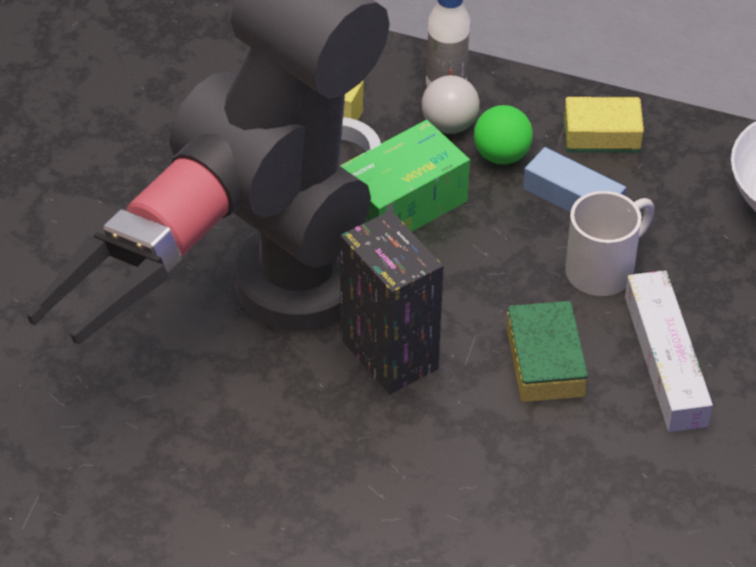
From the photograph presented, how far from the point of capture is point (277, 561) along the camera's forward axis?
94.24 inches

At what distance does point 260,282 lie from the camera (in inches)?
102.09

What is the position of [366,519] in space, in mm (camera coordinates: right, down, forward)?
(-12, 238, 2430)

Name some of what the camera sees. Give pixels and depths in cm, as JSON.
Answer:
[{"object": "box", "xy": [390, 301], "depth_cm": 242.7}, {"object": "sponge", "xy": [546, 352], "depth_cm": 253.2}]

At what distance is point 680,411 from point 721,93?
180.1 cm

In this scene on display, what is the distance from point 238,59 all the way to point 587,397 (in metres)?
0.644

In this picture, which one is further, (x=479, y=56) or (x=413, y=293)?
(x=479, y=56)

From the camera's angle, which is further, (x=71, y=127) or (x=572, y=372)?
(x=71, y=127)

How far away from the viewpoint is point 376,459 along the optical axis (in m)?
2.480

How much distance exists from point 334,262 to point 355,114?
26.2 cm

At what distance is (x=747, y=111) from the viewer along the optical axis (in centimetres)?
417.0

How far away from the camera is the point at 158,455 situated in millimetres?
2480

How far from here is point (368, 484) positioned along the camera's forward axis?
245.9 cm

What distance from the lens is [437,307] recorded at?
2.480 metres

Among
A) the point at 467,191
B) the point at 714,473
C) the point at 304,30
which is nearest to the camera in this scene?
the point at 304,30

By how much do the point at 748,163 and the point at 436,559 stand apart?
2.102 feet

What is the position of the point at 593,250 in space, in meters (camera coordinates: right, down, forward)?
(0.231, -0.035, 2.582)

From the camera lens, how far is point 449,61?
9.171 feet
